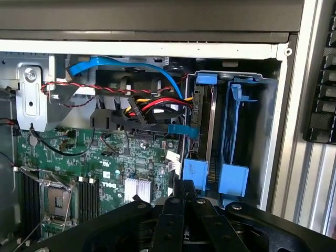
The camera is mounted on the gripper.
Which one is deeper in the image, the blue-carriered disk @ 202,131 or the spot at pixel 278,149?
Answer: The blue-carriered disk @ 202,131.
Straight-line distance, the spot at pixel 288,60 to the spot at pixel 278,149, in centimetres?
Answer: Around 6.4 centimetres.
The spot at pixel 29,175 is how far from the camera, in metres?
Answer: Around 0.363 metres.
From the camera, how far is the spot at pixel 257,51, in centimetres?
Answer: Around 14.6 centimetres.
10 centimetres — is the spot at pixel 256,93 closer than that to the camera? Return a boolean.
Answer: False
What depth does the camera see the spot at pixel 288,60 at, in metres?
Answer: Around 0.143 metres.
